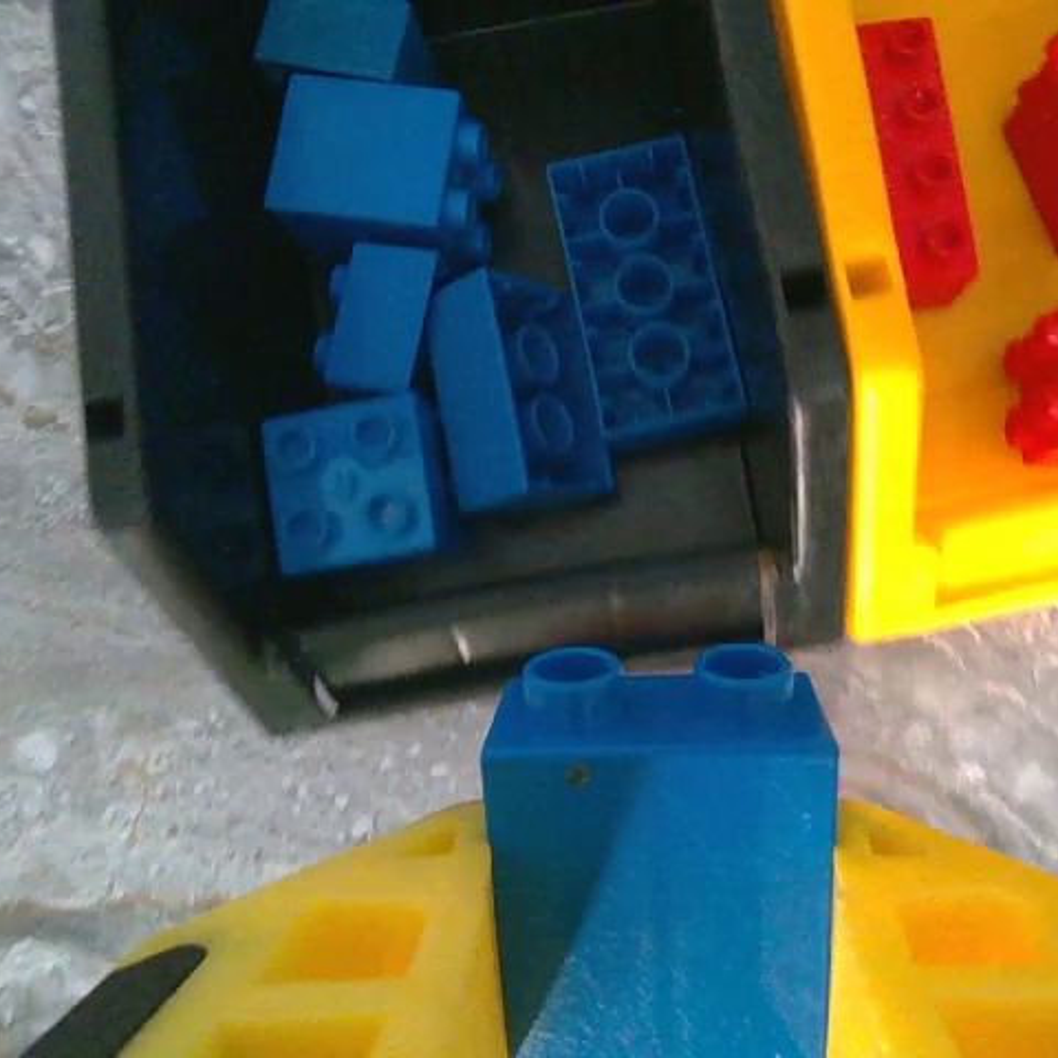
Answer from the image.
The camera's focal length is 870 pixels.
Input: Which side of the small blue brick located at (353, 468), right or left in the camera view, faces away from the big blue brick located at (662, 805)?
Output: Left.
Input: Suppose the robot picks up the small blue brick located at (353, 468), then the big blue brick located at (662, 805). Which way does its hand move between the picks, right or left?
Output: Right.
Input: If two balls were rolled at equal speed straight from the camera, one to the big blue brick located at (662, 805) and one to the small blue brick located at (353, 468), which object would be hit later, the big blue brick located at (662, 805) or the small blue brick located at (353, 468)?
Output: The small blue brick.
